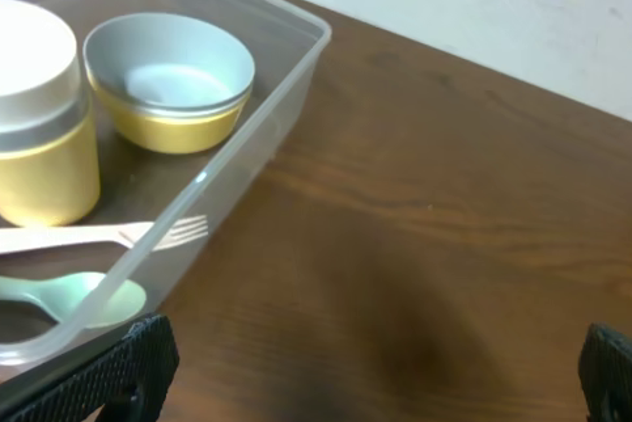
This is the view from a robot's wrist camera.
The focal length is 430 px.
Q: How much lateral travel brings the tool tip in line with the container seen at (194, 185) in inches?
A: Just about 3.4 in to the left.
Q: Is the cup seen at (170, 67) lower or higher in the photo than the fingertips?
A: The cup seen at (170, 67) is higher in the photo.
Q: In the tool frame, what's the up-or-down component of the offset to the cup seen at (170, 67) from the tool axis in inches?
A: Shift 0.9 in up to line up.
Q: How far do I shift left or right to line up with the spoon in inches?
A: 6.9 in to the left, approximately.
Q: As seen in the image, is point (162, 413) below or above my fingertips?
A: In the image, point (162, 413) is below the fingertips.
